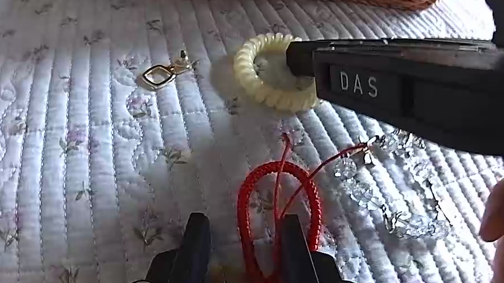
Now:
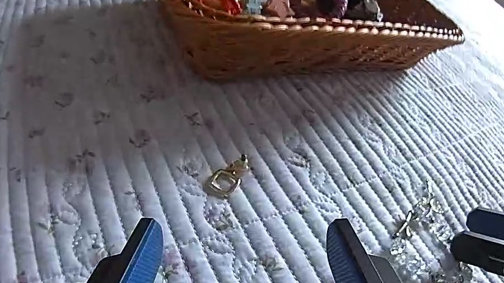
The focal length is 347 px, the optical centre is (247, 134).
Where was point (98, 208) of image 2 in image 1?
[33, 88]
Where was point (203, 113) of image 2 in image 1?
[164, 20]
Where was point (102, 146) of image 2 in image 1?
[58, 42]
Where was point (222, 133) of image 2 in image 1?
[176, 37]
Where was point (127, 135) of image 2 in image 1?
[84, 34]
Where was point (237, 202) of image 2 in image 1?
[164, 95]
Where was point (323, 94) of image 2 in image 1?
[304, 15]
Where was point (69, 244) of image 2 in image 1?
out of view
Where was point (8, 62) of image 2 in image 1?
out of view
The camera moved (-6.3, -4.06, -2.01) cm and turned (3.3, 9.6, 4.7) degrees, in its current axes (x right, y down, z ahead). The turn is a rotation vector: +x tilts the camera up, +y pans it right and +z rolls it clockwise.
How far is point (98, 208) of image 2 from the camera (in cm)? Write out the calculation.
Same point in image 1: (33, 88)
Lens distortion: too large to triangulate
Estimated depth ≈ 15.3 cm
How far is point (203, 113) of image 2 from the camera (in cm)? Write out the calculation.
Same point in image 1: (164, 20)
Lens distortion: too large to triangulate
Estimated depth ≈ 21.5 cm
